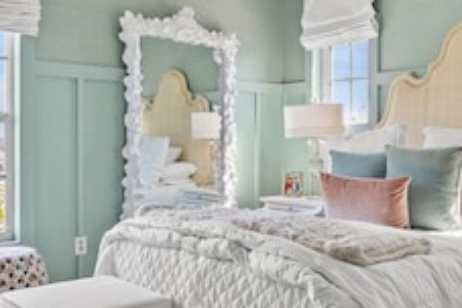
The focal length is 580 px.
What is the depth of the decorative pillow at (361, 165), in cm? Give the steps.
Edges: (330, 163), (386, 165)
Physical span ≈ 30.5 cm
Span in pixels = √((386 − 330)² + (165 − 163)²) = 56 px
Depth = focal length × physical span ÷ span in pixels = 580 × 30.5 ÷ 56 = 315.9 cm
